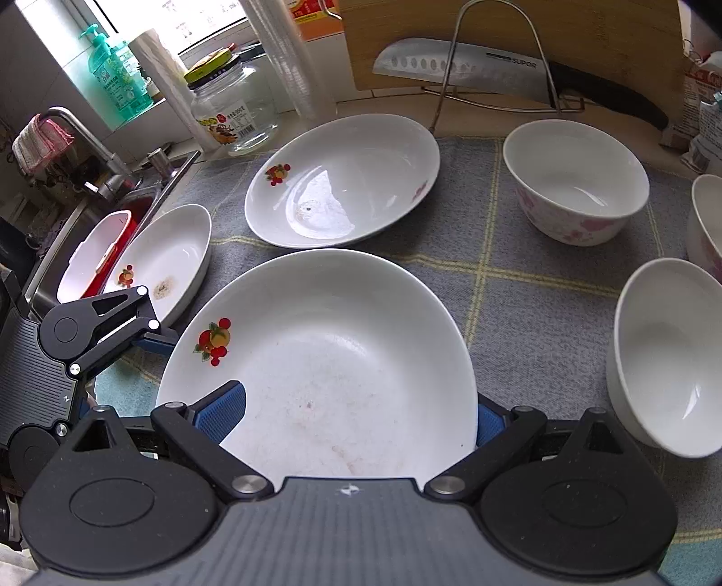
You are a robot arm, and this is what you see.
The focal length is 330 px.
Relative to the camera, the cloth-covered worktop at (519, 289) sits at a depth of 0.20 m.
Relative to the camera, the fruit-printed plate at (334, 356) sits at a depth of 0.17 m.
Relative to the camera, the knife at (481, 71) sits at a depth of 0.24 m.
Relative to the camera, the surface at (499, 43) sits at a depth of 0.21 m.
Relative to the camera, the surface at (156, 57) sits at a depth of 0.33 m.
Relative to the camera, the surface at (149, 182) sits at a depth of 0.56 m.
